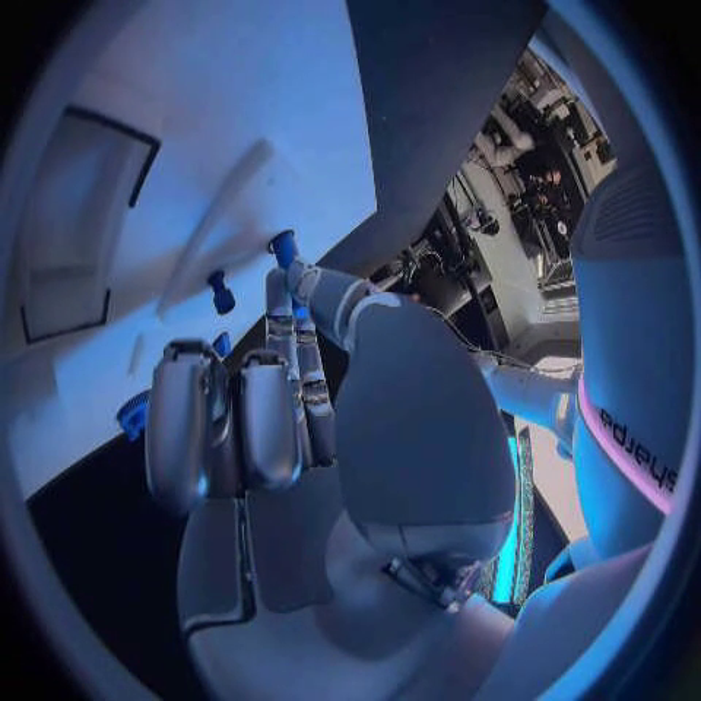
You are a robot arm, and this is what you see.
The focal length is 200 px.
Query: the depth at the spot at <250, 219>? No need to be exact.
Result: About 0.10 m.
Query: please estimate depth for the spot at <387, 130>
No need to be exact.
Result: About 0.10 m.
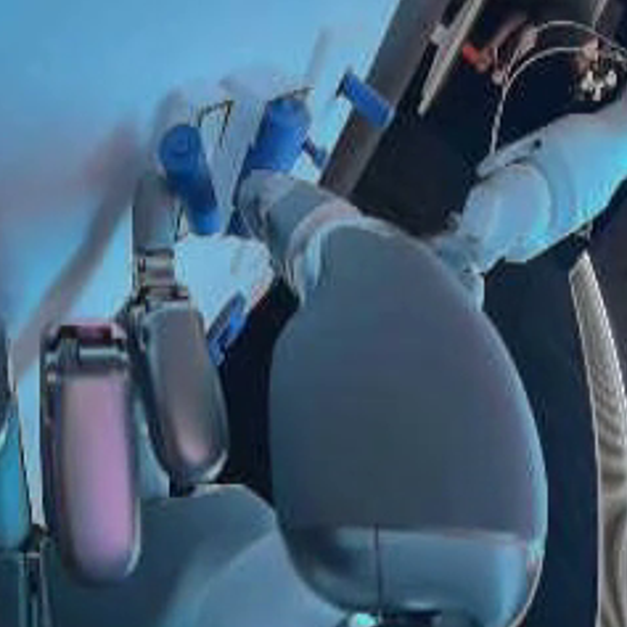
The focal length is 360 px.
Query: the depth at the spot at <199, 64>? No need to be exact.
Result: About 0.11 m.
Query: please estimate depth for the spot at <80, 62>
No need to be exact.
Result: About 0.07 m.
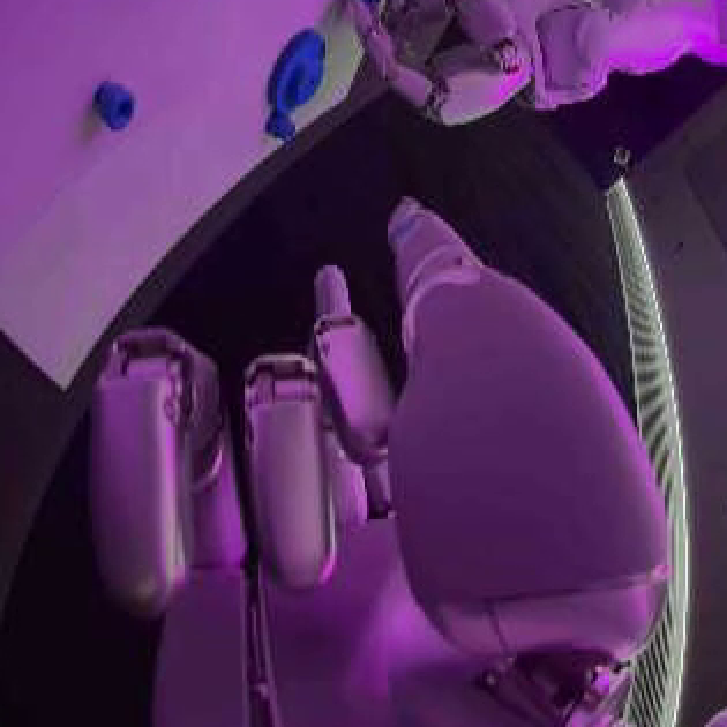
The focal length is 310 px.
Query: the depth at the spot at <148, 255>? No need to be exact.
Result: About 0.20 m.
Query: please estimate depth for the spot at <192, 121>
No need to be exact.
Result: About 0.16 m.
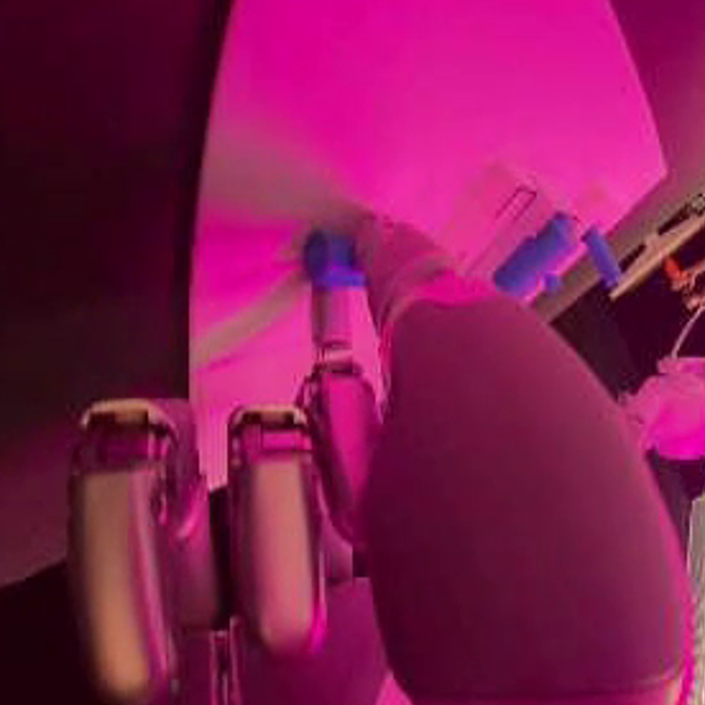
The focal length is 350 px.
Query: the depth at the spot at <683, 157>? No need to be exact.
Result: About 0.23 m.
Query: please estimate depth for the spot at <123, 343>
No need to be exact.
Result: About 0.11 m.
